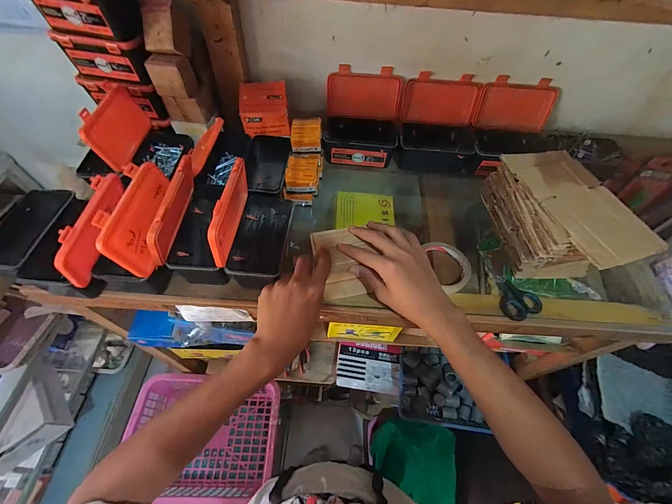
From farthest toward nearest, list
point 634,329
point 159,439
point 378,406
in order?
point 378,406 → point 634,329 → point 159,439

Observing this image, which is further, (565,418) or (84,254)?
(565,418)

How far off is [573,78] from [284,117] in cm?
54.4

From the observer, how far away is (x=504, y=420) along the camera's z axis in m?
0.353

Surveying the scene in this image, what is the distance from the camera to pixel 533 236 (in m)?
0.434

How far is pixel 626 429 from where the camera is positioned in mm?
552

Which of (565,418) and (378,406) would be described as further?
(378,406)

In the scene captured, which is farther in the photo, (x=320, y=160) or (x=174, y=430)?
(x=320, y=160)

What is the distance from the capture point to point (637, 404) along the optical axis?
23.17 inches

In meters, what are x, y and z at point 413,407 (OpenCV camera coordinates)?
(0.208, 0.419, 0.802)

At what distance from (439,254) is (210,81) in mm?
522

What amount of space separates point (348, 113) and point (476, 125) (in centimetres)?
26.3

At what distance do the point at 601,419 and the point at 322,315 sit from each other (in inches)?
22.10

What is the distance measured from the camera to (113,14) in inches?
17.08

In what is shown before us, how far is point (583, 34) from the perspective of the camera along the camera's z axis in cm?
49.7

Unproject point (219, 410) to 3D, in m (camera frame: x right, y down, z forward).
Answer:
(-0.130, 0.177, 0.332)

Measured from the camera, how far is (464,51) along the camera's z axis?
529mm

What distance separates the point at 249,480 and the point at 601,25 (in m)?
1.324

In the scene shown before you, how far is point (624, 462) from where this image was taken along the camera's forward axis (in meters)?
0.517

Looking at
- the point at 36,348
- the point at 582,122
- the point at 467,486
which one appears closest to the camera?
the point at 582,122

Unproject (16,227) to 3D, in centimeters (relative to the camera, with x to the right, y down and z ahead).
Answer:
(-48.5, -3.7, 45.2)

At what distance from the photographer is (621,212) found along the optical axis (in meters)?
0.417

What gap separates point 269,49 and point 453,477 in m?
1.419
